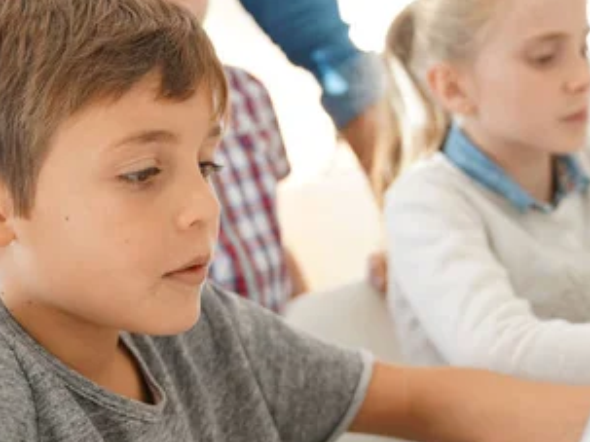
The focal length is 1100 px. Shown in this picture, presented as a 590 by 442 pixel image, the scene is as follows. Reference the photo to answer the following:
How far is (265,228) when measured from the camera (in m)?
1.52

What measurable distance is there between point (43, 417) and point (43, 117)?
195 millimetres

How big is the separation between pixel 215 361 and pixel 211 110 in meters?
0.25

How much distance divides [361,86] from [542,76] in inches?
18.6

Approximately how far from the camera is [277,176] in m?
1.62

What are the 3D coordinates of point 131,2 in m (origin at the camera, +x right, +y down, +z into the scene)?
(-0.12, -0.16, 0.79)

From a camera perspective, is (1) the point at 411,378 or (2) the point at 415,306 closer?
(1) the point at 411,378

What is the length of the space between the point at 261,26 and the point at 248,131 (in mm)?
389

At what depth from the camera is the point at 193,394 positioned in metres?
0.91

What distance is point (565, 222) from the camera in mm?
1354

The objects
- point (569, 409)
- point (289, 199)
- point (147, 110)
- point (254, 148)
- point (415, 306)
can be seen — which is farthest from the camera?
point (289, 199)

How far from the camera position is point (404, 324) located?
1.28 metres

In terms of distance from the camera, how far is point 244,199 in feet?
4.97

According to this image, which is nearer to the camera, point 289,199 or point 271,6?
point 271,6

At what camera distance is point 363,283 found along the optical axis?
137cm

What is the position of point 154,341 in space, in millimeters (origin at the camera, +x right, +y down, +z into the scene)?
(-115, 99, 913)

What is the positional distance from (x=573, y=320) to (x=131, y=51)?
743mm

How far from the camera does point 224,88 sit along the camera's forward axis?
0.84 meters

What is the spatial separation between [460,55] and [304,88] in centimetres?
367

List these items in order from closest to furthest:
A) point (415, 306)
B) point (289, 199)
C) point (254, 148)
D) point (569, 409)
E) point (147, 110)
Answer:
point (147, 110), point (569, 409), point (415, 306), point (254, 148), point (289, 199)

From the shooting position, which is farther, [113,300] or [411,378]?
[411,378]

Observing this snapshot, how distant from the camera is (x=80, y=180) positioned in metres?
0.73

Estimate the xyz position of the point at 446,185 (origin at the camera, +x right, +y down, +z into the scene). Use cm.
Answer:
(18, -4, 128)
